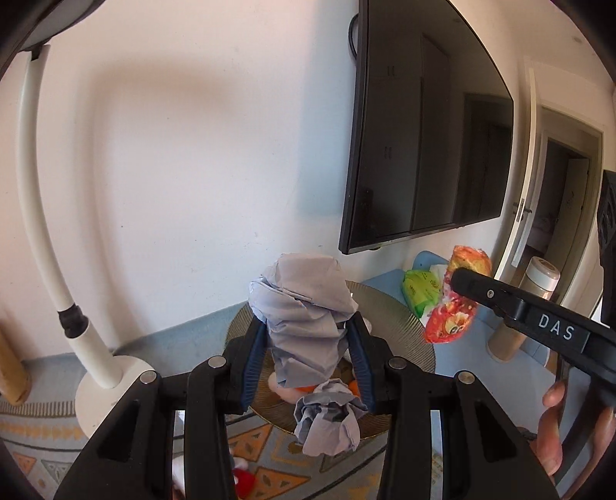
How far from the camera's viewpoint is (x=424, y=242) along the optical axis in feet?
2.042

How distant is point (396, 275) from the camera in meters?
0.569

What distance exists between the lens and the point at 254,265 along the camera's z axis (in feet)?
1.170

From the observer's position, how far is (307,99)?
278 mm

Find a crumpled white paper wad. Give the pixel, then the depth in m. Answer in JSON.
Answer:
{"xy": [305, 307], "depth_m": 0.099}

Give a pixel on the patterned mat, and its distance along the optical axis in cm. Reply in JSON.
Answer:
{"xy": [266, 453], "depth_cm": 19.4}

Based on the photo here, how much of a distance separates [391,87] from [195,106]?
0.772ft

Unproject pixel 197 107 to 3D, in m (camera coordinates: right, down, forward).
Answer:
(-0.125, -0.173, 0.214)

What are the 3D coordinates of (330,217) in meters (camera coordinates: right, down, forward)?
(0.043, -0.067, 0.397)

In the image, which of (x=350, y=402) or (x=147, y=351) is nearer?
(x=350, y=402)

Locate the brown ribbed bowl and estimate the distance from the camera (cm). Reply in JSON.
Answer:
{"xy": [404, 339], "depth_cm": 31.6}

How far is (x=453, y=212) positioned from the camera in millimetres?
440

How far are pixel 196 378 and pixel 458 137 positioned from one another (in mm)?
515

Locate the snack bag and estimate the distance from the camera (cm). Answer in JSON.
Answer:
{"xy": [454, 296], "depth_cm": 14.3}

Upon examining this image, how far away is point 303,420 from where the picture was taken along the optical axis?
0.523ft

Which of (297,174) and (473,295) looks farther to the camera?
(297,174)

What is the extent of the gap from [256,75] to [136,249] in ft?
0.876

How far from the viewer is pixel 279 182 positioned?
31.8 centimetres

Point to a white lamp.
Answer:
(92, 357)

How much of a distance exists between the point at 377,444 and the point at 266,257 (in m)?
0.309

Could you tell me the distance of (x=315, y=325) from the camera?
9.9 centimetres

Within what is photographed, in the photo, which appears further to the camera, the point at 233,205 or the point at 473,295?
the point at 233,205
